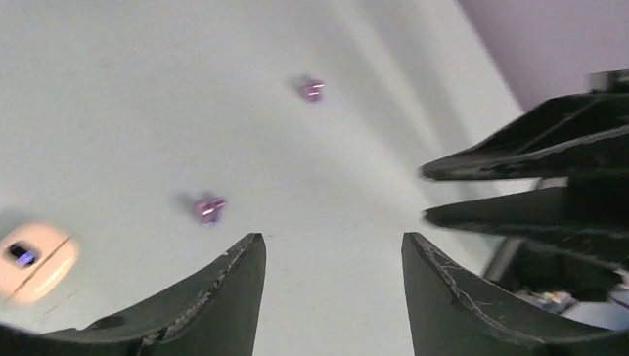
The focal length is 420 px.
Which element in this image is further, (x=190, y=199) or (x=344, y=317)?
(x=344, y=317)

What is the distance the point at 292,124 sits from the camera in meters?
0.472

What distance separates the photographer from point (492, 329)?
0.064 meters

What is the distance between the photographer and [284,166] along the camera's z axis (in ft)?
1.480

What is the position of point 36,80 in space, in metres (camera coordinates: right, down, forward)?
(-0.221, -0.077, 0.347)

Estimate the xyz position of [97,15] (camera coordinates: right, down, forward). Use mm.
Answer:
(-193, -145, 387)

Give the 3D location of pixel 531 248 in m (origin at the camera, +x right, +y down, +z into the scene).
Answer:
(0.329, 0.107, 0.614)

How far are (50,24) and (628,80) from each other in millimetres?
413

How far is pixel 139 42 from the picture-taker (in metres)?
0.402

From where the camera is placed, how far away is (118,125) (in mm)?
372

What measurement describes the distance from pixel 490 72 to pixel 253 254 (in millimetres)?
722

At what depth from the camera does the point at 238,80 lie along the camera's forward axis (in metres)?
0.448

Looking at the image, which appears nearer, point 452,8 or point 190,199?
point 190,199

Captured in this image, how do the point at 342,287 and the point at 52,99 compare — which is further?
the point at 342,287

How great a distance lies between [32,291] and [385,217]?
1.166ft

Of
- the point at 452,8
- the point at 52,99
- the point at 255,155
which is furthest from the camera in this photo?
the point at 452,8

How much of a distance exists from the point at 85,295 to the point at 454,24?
26.13 inches

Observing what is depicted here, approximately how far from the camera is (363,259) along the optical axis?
47.6 cm

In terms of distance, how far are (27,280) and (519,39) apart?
802mm

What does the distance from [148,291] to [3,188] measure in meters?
0.129

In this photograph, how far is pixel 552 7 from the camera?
69.5cm

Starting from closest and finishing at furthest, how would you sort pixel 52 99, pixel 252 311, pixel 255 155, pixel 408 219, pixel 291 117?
1. pixel 252 311
2. pixel 52 99
3. pixel 255 155
4. pixel 291 117
5. pixel 408 219

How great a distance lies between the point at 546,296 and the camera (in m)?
0.603
